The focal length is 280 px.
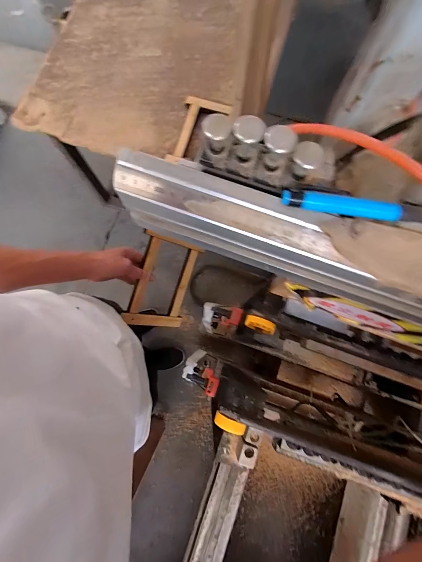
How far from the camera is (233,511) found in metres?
1.04

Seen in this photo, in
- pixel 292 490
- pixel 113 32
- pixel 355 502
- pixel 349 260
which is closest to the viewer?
pixel 349 260

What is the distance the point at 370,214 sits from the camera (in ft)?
0.63

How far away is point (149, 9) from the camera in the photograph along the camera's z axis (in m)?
1.05

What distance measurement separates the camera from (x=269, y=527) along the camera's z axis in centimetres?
130.8

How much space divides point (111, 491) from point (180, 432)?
124.6cm

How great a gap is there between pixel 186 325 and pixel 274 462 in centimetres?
78.9

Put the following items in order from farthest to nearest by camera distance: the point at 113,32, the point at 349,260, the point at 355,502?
1. the point at 355,502
2. the point at 113,32
3. the point at 349,260

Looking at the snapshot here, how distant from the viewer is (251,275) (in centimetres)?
154.9

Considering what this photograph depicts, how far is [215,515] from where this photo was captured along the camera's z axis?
101.9cm

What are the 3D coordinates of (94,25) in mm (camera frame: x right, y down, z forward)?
(-423, -928, 1002)

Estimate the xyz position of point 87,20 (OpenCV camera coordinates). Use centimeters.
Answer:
(-45.2, -95.6, 101.2)

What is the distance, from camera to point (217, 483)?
106.0 centimetres

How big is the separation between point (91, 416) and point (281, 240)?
0.27 meters

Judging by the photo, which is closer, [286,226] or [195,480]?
[286,226]

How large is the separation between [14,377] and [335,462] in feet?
1.76

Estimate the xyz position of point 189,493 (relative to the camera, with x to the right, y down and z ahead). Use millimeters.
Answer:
(-101, 1015, 1318)

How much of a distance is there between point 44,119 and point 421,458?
1.33 metres

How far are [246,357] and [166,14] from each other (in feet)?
4.59

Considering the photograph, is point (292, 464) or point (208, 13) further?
point (292, 464)

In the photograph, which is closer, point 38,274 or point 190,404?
point 38,274

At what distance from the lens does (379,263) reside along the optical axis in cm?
19.2

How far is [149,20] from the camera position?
1.04 metres
